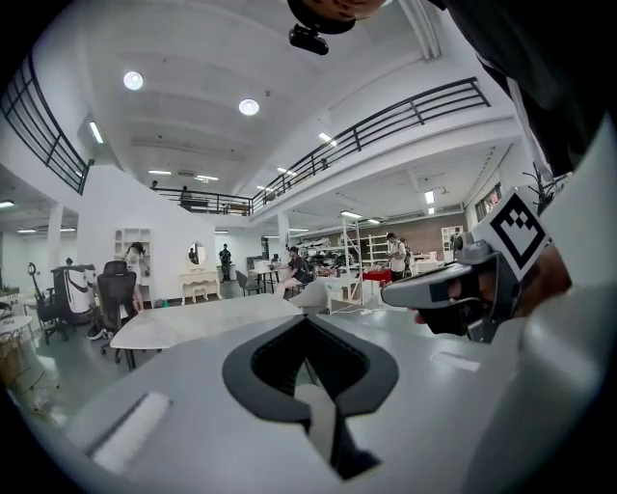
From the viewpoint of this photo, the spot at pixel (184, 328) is 64.5 centimetres away.
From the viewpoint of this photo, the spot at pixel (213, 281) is 355.2 centimetres away.
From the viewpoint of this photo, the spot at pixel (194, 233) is 342.5 centimetres away.
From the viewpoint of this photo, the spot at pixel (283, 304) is 113.6 centimetres away.
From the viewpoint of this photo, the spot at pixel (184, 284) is 301.5 centimetres away.
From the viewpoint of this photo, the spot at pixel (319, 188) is 330.9 centimetres away.
